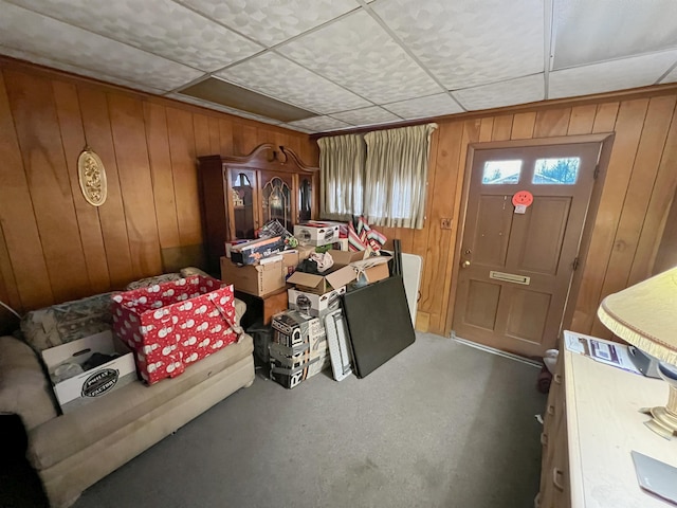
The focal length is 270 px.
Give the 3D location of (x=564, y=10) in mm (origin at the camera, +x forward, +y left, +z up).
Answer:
(1058, -874, 944)

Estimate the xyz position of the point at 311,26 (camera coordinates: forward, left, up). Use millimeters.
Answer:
(1226, 121, 1018)

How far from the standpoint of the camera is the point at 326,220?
344 cm

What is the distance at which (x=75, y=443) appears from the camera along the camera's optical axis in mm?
1293

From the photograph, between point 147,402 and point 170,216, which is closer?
point 147,402

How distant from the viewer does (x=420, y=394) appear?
214cm

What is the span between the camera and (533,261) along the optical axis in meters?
2.41

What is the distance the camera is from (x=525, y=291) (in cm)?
250

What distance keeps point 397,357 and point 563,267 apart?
1626 mm

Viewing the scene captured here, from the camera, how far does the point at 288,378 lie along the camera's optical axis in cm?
212

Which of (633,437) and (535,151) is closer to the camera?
(633,437)

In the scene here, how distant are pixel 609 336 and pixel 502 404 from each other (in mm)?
1073

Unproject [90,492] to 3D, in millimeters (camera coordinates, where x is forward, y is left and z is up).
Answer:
(1388, 1260, -1211)

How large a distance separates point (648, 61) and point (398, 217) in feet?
6.31

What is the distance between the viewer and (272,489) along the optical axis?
1.42 metres

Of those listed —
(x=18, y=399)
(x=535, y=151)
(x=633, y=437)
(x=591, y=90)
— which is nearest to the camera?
(x=633, y=437)

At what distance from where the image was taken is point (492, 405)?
2025mm

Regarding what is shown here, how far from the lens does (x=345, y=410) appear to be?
1.96m

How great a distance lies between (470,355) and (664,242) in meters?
1.63

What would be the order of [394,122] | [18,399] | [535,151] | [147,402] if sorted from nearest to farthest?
[18,399] → [147,402] → [535,151] → [394,122]

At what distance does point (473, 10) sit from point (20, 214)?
261cm

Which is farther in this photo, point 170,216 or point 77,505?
point 170,216

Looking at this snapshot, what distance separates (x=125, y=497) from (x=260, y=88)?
2517 mm
